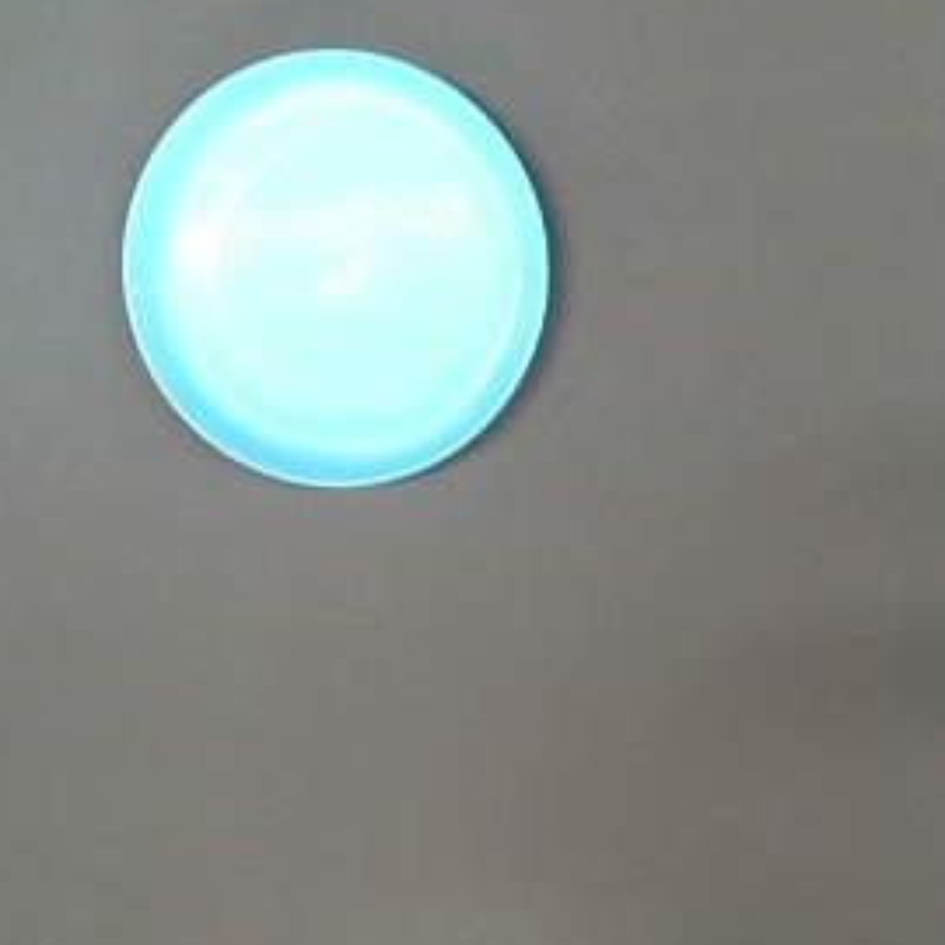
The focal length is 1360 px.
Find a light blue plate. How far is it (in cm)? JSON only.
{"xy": [337, 264], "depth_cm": 59.2}
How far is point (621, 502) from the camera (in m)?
0.608
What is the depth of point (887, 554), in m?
0.605
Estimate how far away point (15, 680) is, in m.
0.636
